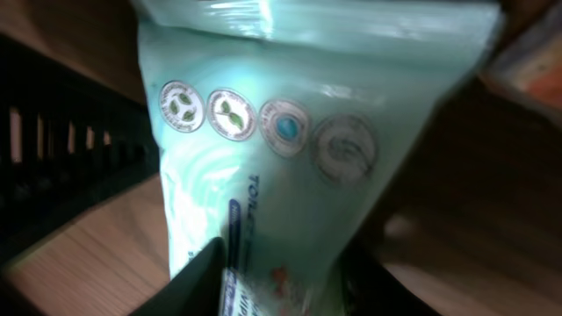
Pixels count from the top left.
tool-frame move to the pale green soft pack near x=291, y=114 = right 0.4 cm, up 5.1 cm, back 0.1 cm
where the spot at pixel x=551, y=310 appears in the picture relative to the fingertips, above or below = below
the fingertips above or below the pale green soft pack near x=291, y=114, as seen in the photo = below
